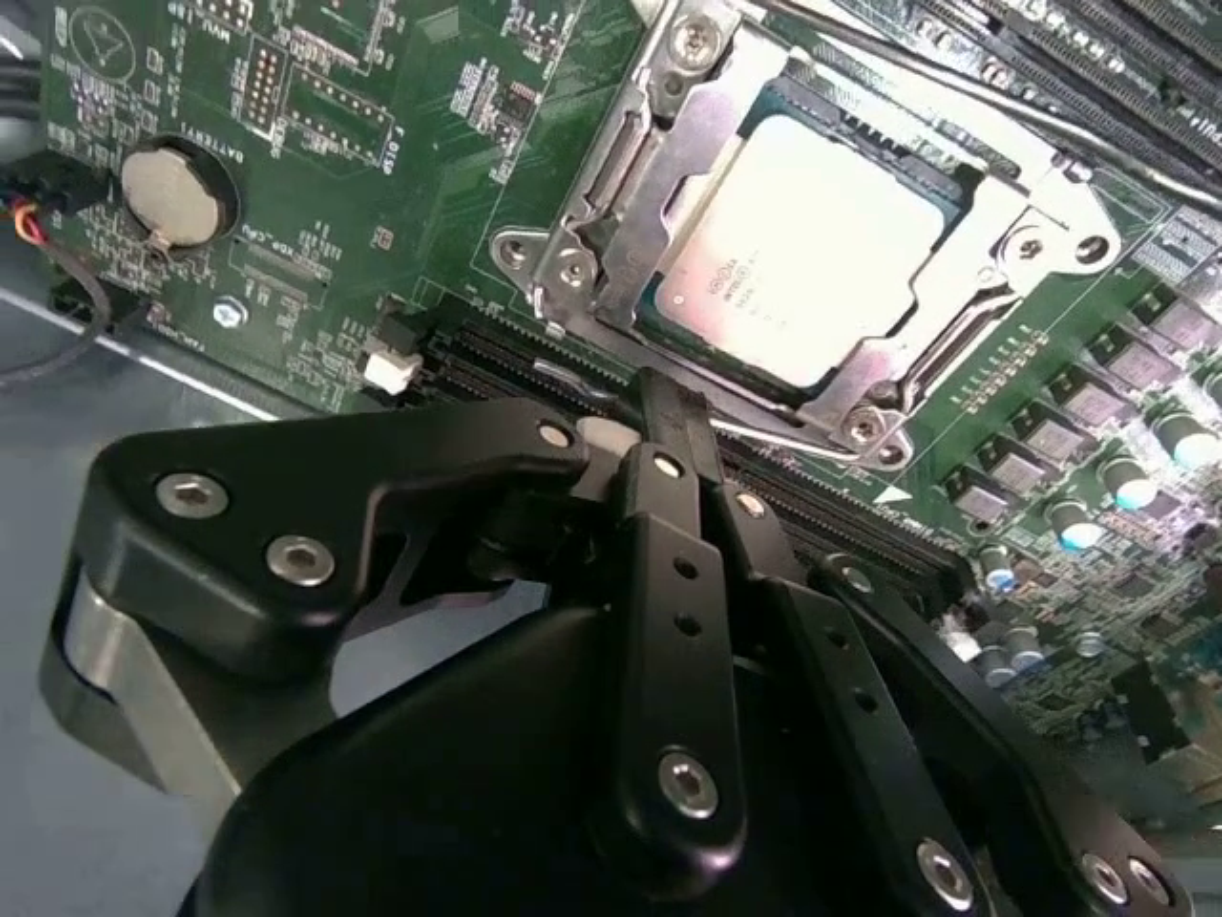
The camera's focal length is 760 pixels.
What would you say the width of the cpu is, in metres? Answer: 0.044 m.
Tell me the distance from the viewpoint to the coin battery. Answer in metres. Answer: 0.151 m.
